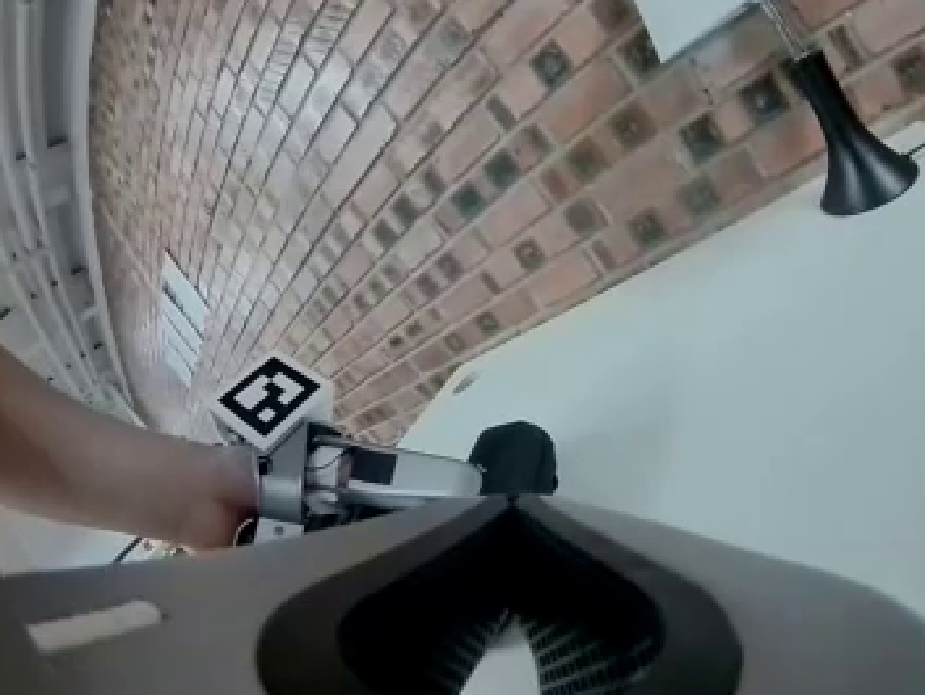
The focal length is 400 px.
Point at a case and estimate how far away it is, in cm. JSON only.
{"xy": [512, 457], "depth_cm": 24.5}
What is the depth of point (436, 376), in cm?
82.9
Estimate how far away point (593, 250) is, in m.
0.545
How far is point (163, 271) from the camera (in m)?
1.272
